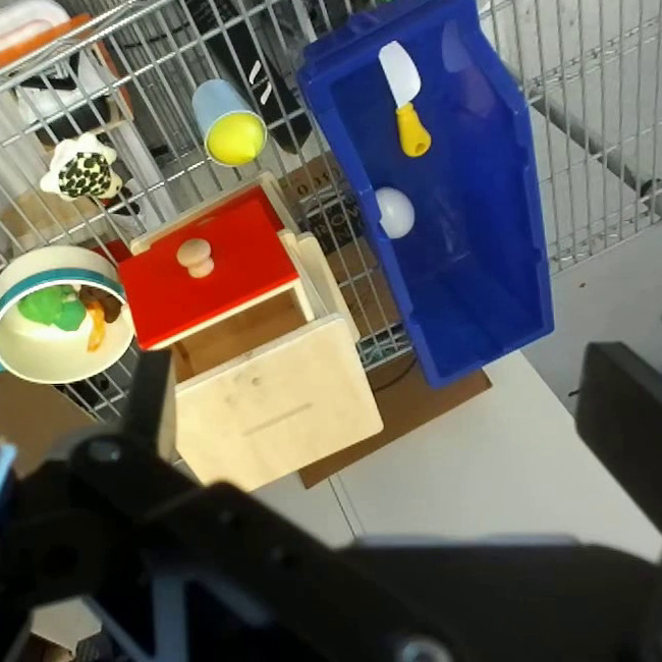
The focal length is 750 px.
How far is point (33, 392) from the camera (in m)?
0.741
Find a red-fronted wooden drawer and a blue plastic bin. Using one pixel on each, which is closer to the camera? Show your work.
Red-fronted wooden drawer: at (223, 286), depth ~ 49.3 cm
Blue plastic bin: at (474, 286), depth ~ 76.5 cm
Depths: 49.3 < 76.5
Answer: red-fronted wooden drawer
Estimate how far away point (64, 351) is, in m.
0.691
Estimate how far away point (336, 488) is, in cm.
151.1
